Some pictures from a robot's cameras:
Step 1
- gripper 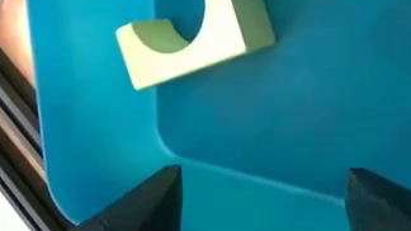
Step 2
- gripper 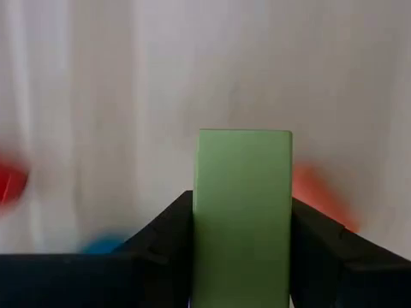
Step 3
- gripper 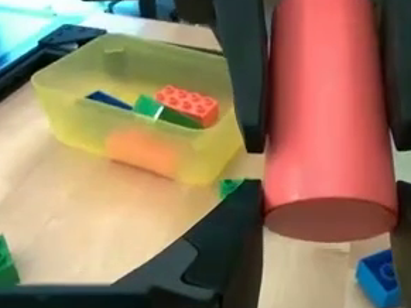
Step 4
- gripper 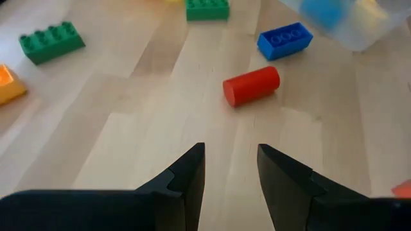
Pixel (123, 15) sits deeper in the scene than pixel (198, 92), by 6.3 cm.
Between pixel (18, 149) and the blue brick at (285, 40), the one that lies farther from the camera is the blue brick at (285, 40).
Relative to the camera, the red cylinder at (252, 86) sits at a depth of 22.5 cm.
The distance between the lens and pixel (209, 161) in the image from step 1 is 21.5 cm.
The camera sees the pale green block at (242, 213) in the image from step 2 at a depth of 8.0 cm.
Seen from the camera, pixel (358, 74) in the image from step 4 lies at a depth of 27.5 cm.
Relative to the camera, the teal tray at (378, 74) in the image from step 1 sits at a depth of 16.1 cm.
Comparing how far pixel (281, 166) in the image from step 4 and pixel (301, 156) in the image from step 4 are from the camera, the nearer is pixel (281, 166) in the image from step 4.
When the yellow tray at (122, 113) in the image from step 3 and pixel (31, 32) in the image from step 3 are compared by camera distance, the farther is pixel (31, 32) in the image from step 3.
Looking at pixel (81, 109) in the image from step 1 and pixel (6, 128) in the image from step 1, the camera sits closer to pixel (81, 109) in the image from step 1.
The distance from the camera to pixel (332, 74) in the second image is 19.6 cm.
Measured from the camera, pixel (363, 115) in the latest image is 24.3 cm away.
